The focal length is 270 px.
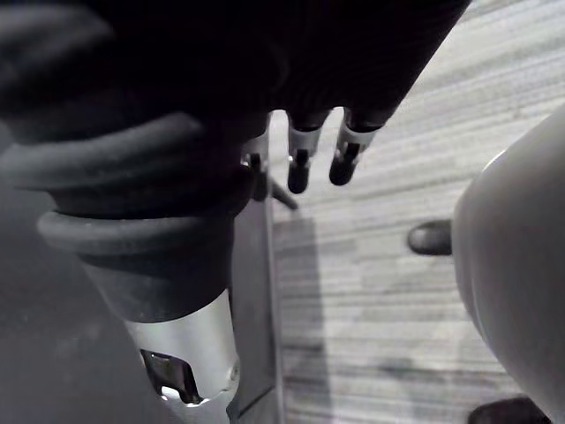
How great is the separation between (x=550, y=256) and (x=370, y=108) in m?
0.143

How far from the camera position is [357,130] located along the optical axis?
12.0cm

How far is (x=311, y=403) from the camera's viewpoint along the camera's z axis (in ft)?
1.892

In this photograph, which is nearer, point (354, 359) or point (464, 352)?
point (464, 352)

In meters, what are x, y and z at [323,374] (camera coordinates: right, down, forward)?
(0.104, 0.327, 0.572)

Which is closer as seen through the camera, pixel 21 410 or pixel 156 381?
pixel 156 381

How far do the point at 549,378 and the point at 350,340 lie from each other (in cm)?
43.3

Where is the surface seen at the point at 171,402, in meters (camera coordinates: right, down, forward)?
(-0.033, 0.058, 0.086)

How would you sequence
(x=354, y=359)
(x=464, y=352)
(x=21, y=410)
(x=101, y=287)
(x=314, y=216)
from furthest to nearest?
(x=314, y=216) → (x=354, y=359) → (x=464, y=352) → (x=21, y=410) → (x=101, y=287)

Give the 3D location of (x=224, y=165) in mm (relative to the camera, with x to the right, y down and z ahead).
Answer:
(-11, -13, 61)

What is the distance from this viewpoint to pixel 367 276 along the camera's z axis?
0.564m

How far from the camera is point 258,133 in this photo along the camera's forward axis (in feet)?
0.229

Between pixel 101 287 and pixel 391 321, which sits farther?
pixel 391 321

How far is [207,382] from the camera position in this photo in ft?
0.282

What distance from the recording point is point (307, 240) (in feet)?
2.095

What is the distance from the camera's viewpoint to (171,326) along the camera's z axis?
0.072 m

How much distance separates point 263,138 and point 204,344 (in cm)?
9.2

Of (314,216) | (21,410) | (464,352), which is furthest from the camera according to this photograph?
(314,216)

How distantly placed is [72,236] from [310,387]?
647mm

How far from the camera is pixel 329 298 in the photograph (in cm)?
59.1

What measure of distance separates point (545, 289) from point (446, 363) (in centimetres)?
42.8

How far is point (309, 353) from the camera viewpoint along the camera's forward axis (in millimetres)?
594

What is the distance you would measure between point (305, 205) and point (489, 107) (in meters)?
0.413
